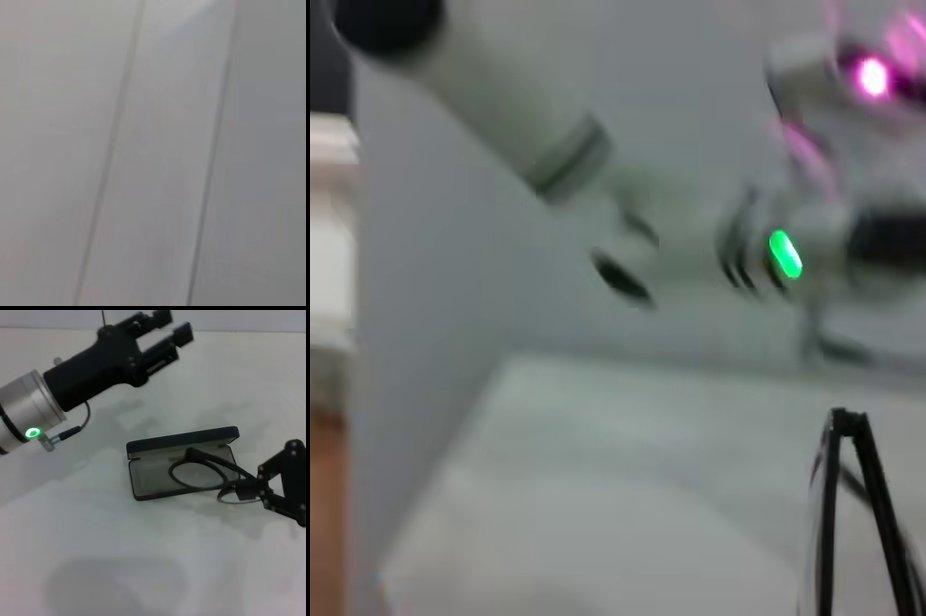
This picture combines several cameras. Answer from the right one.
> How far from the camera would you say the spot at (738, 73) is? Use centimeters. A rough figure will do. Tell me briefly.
The spot at (738, 73) is at a depth of 71 cm.
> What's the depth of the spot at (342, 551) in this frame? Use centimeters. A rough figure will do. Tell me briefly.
In this image, the depth of the spot at (342, 551) is roughly 158 cm.
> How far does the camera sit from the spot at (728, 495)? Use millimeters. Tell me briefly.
From the viewpoint of this photo, the spot at (728, 495) is 613 mm away.
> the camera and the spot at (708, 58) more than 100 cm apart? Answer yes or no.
No.
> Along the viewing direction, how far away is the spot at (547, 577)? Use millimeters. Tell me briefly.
From the viewpoint of this photo, the spot at (547, 577) is 478 mm away.
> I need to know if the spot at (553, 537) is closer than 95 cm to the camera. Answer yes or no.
Yes.
